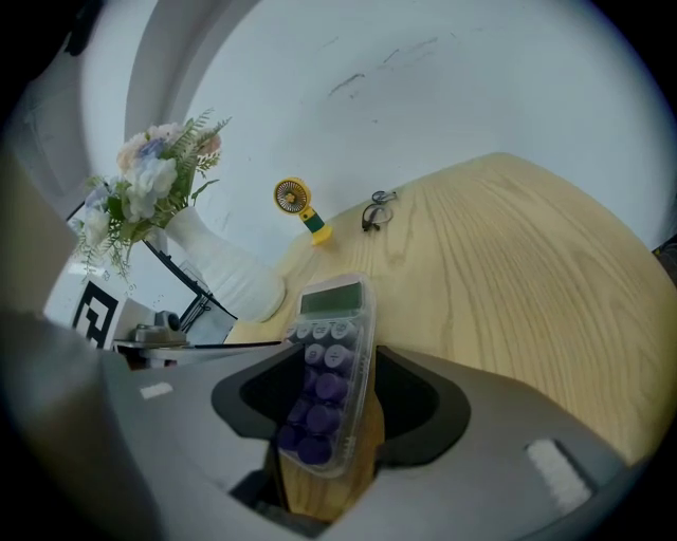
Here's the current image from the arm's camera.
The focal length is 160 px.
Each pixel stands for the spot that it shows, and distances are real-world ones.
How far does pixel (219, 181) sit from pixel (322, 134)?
roughly 390 mm
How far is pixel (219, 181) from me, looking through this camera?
Close to 419 mm.
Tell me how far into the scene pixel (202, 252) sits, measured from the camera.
It's 169 mm away.
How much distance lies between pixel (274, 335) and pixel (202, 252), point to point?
About 146 mm.
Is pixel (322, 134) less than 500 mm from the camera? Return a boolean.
true
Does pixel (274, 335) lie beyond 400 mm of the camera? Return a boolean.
false
